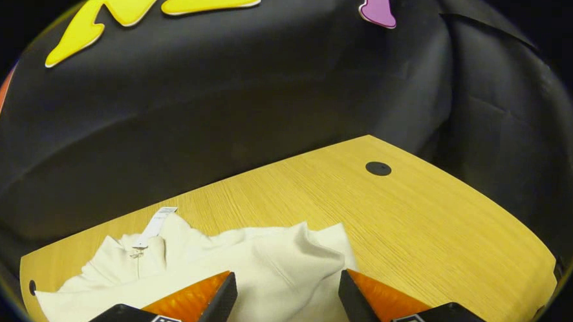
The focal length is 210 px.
Given the point at x=453, y=203 and the wooden table at pixel x=435, y=240, return the one closer to the camera.
A: the wooden table at pixel x=435, y=240
B: the point at x=453, y=203
=> A
I want to know how far the point at x=362, y=191 is from the camera.
A: 6.6 in
B: 3.6 in
C: 22.9 in
D: 12.3 in
=> D
how far away is the point at x=211, y=54 from the camera in this shot
A: 4.9 in
B: 9.5 in
=> B
